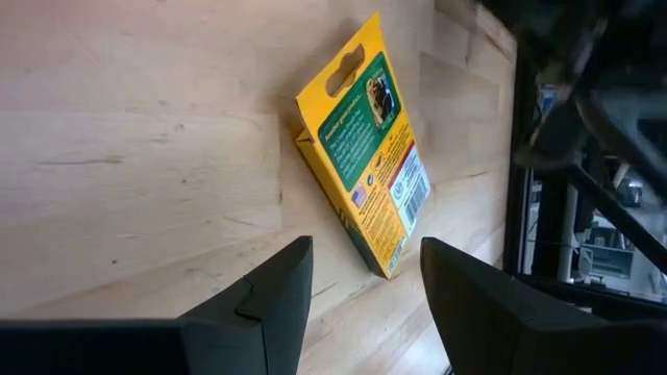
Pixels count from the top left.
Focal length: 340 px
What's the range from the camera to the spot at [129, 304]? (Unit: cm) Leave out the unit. 10.0
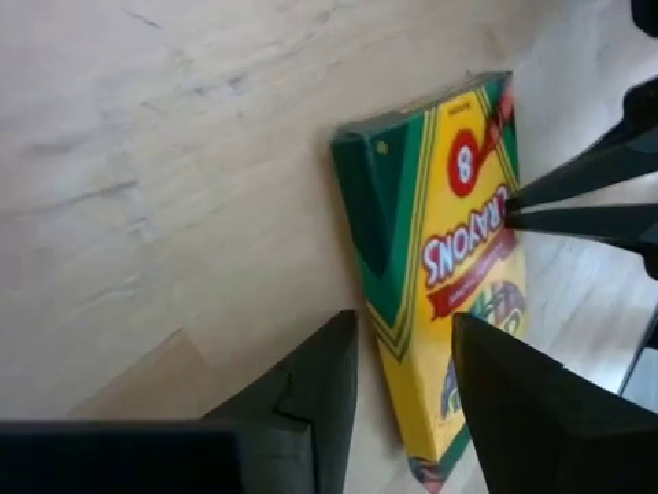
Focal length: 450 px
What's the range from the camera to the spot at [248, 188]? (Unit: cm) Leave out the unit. 8.7
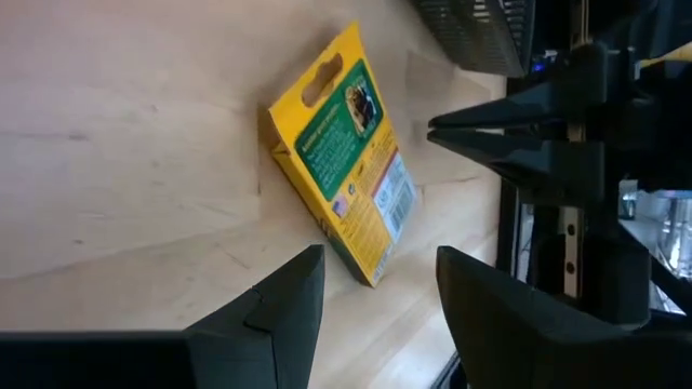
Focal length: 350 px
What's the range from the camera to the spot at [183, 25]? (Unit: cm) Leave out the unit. 11.9
